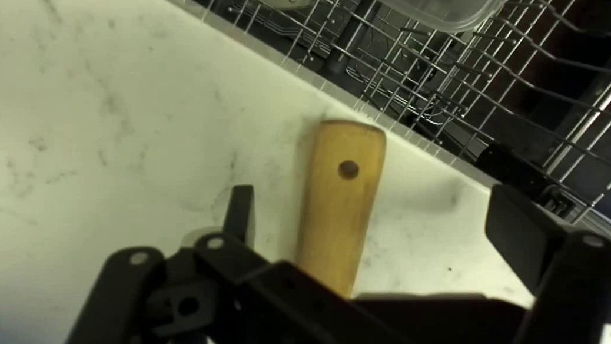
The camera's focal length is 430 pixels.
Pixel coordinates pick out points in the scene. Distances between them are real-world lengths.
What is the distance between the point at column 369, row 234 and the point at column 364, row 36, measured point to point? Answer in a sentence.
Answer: The direct distance between the point at column 369, row 234 and the point at column 364, row 36 works out to 38.1 cm.
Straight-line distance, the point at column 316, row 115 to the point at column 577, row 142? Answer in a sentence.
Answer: The point at column 316, row 115 and the point at column 577, row 142 sit about 41.5 cm from each other.
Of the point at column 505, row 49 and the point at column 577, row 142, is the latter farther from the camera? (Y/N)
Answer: N
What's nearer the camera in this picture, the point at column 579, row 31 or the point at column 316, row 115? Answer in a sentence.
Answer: Comparing the point at column 579, row 31 and the point at column 316, row 115, the smaller distance from the camera belongs to the point at column 316, row 115.
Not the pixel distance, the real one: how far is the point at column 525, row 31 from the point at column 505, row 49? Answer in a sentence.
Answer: The real-world distance between the point at column 525, row 31 and the point at column 505, row 49 is approximately 3.0 cm.
